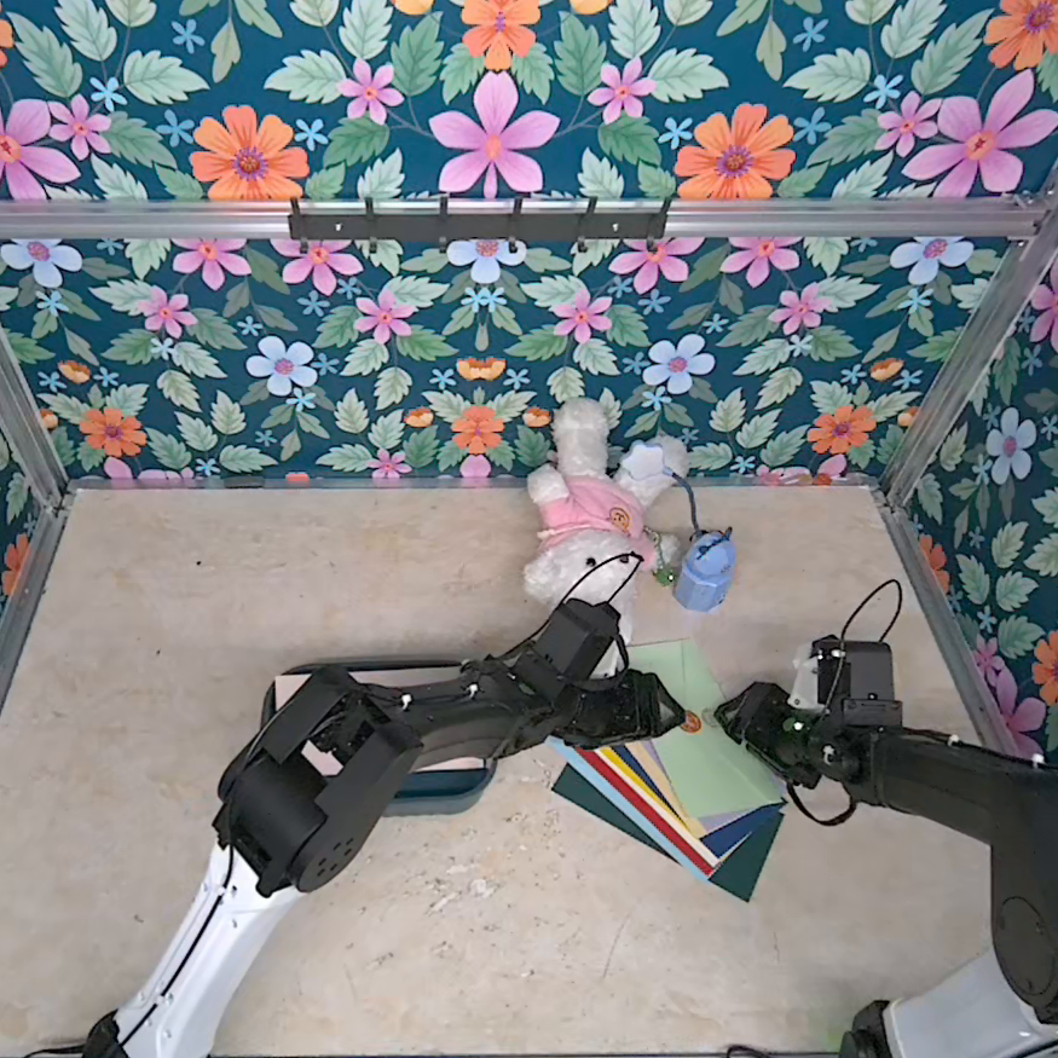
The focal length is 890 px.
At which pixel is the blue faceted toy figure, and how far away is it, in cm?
(710, 558), 103.2 cm
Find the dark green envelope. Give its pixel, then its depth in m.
(740, 878), 0.887 m
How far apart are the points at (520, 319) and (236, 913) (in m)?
0.752
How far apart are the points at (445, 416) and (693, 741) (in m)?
0.519
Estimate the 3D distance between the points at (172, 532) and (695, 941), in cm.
79.3
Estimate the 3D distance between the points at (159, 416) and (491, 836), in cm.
68.8
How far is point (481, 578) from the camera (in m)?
1.122
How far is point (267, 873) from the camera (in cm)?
57.9
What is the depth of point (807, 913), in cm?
85.9
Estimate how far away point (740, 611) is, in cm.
109.9
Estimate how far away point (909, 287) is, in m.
1.030
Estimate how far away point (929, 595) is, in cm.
115.5
